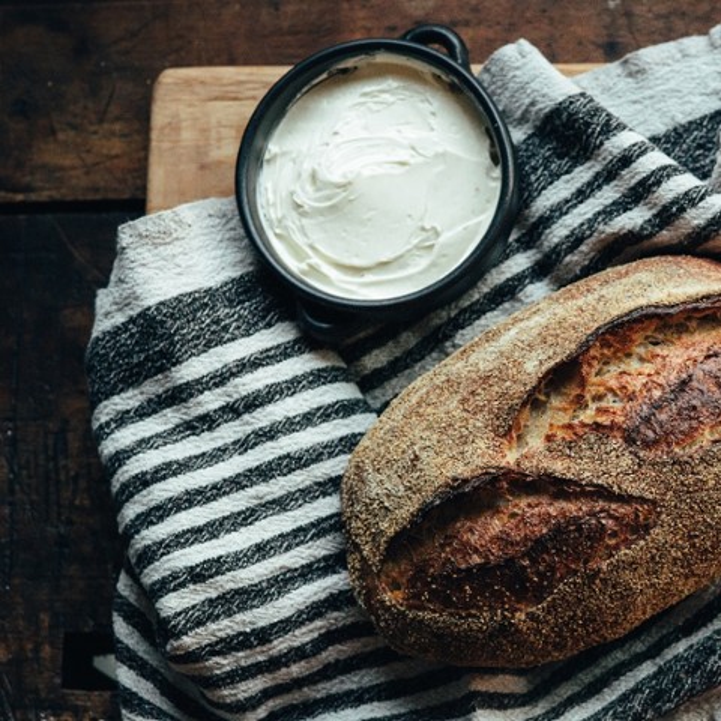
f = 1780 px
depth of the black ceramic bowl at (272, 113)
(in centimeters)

83.2 centimeters

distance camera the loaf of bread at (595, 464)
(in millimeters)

788 millimeters

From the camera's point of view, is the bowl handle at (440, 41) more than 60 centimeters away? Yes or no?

yes

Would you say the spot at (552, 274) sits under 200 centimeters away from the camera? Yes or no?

yes

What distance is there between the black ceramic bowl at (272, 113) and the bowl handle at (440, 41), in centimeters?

8.8 centimeters

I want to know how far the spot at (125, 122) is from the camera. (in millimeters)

921 millimeters

